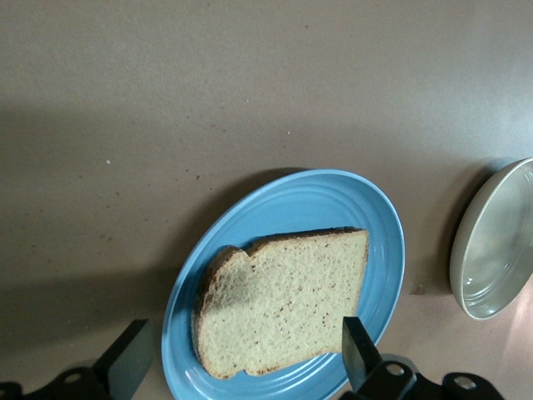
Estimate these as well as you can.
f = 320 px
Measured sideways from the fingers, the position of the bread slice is 14 mm right.
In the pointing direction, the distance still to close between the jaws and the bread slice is 63 mm.
